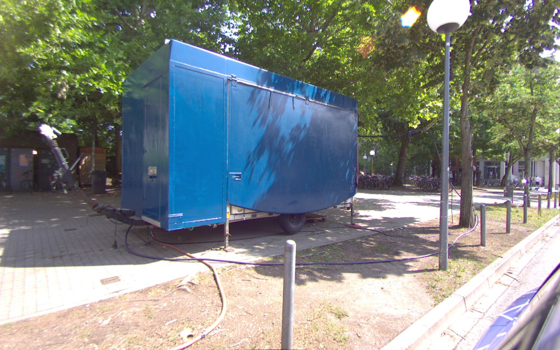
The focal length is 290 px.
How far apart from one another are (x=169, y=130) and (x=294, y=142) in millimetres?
2455

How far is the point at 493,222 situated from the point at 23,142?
20.2 meters

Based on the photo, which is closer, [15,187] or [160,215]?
[160,215]

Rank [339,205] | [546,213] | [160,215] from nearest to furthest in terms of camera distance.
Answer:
1. [160,215]
2. [339,205]
3. [546,213]

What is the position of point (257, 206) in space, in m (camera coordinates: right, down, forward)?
(-0.32, 0.57, 4.99)

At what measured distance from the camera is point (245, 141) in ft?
15.8

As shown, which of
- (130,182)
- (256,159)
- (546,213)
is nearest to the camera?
(256,159)

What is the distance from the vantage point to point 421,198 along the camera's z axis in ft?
49.3

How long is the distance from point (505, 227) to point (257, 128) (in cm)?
706

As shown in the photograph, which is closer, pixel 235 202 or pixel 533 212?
pixel 235 202

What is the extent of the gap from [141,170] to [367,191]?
1624 cm

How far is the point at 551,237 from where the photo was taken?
23.8ft

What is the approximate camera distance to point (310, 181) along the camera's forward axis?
5.90m

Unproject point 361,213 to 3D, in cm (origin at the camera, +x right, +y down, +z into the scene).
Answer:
(269, 126, 914)

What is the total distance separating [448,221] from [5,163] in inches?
786

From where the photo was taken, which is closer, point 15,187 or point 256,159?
point 256,159

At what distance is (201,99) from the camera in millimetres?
4317

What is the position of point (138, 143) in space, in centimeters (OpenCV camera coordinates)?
(-234, -47, 494)

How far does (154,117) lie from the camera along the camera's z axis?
439 centimetres

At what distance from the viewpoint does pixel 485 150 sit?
1209 inches

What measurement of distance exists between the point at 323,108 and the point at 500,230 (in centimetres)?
530

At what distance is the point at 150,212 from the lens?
4743 mm

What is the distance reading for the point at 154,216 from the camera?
4490 mm
